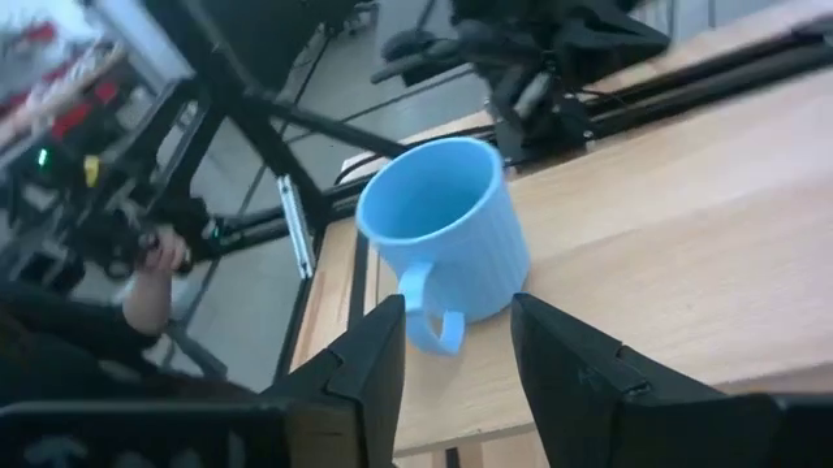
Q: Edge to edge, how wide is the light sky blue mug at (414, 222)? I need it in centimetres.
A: 7.3
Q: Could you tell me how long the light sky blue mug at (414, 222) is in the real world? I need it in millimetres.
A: 115
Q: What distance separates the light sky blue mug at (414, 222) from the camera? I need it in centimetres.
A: 28.2
